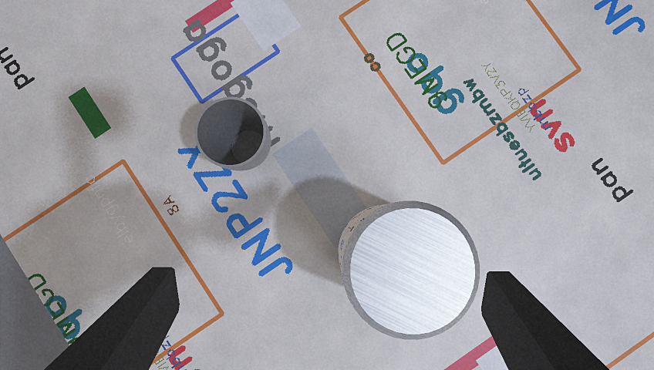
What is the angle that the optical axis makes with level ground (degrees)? 86
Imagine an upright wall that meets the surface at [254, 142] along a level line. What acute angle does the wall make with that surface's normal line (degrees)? 0
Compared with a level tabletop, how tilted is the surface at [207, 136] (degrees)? 87
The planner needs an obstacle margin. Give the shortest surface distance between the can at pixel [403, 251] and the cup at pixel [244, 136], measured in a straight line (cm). 7.6
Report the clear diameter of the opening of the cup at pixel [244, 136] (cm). 4.3
